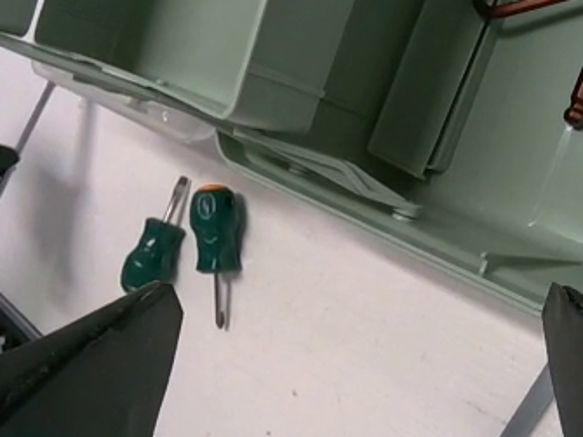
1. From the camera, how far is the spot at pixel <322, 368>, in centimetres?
about 42.6 centimetres
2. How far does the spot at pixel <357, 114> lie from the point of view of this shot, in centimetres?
about 38.3 centimetres
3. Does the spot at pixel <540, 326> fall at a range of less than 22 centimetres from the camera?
nope
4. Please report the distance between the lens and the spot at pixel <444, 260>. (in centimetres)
about 24.9 centimetres
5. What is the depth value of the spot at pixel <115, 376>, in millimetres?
about 121 millimetres
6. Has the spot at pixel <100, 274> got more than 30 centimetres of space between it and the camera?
yep
